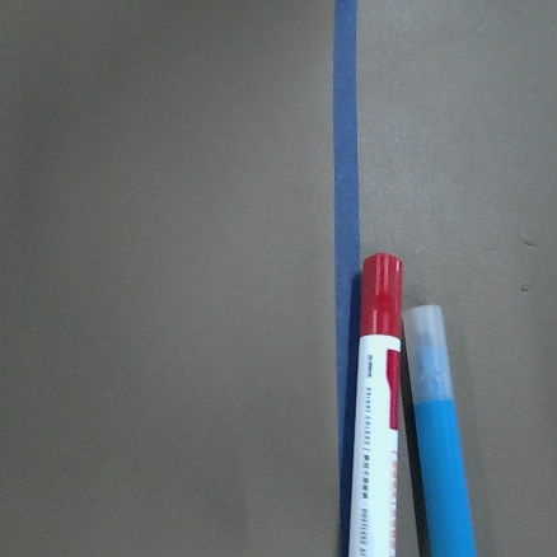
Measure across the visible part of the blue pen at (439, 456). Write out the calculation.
Actual size ≈ 1.5 cm
Endpoints: (419, 459), (462, 454)
Apparent size = √((462 - 419)² + (459 - 454)²) = 43 px
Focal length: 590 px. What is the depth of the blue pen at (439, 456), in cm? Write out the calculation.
Distance from the camera = focal length × actual size / apparent size = 590 × 1.5 / 43 = 20.6 cm
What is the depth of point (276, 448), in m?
0.205
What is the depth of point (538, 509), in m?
0.219
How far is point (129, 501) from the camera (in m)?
0.192
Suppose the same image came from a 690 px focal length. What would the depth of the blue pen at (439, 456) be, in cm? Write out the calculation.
Distance from the camera = focal length × actual size / apparent size = 690 × 1.5 / 43 = 24.1 cm
